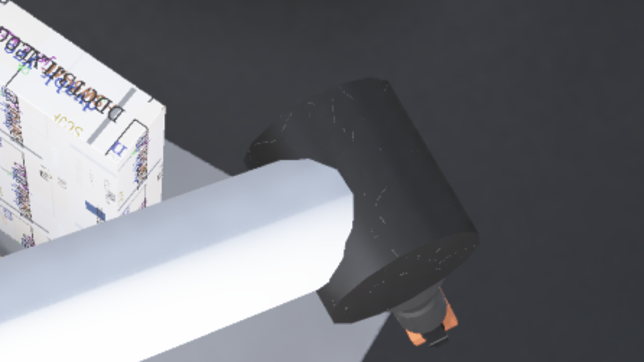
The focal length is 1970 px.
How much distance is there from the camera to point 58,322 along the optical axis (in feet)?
3.327

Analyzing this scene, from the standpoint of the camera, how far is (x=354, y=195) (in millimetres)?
1132

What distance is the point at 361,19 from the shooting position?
9.263 feet

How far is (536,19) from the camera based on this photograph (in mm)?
2850

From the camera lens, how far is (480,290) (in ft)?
8.779
